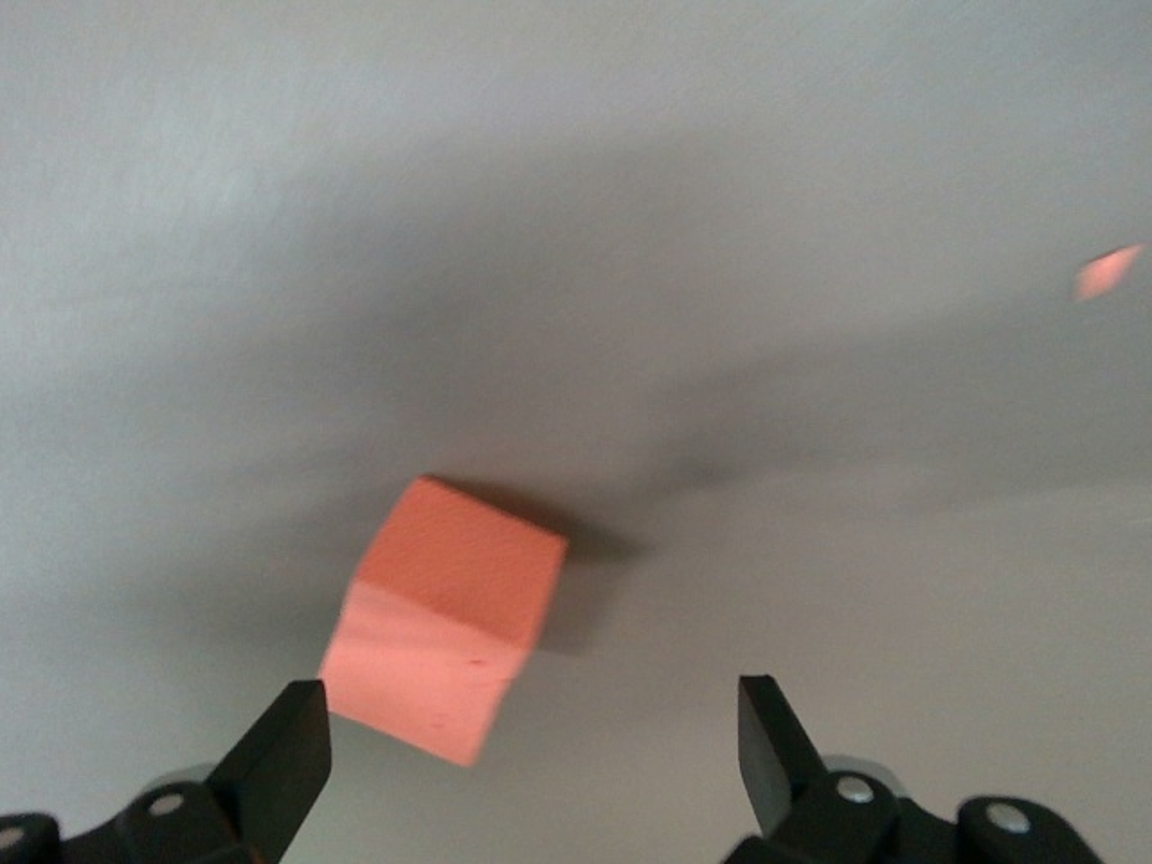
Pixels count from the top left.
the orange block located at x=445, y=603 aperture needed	5.8 cm
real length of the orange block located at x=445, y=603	8.2 cm
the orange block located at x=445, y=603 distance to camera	21.4 cm
